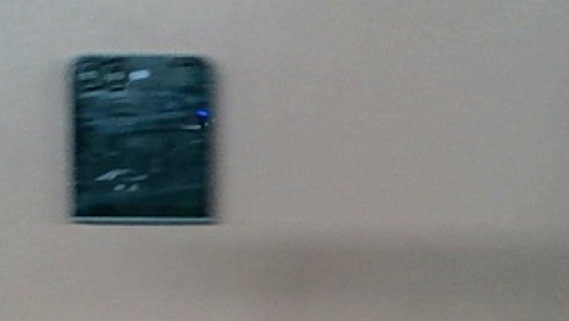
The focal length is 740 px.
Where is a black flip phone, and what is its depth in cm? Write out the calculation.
Position in the image: (143, 105)
Endpoints: (143, 56), (143, 223)
Size in the image = 223 - 56 = 167 px
Actual size: about 8.5 cm
Distance = focal length * actual size / size in the image = 740 * 8.5 / 167 = 37.7 cm
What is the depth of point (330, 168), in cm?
37.9
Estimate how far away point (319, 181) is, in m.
0.380
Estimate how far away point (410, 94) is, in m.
0.373
